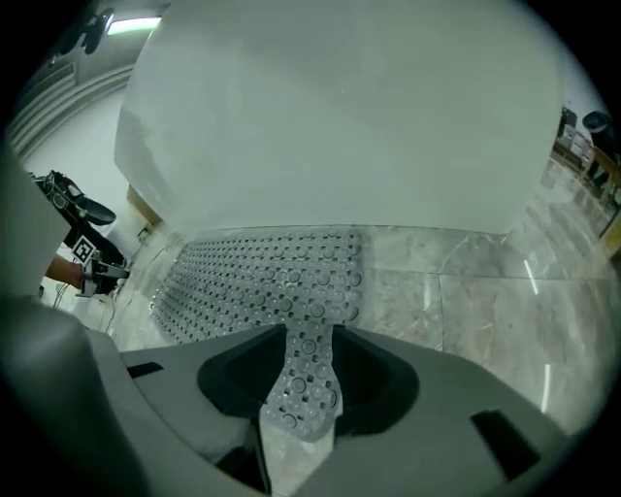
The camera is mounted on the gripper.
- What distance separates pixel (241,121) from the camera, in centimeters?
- 19.8 centimeters
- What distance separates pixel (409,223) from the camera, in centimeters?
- 28.5 centimeters
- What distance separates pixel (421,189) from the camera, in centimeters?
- 22.3 centimeters
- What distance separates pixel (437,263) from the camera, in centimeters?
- 21.6 centimeters
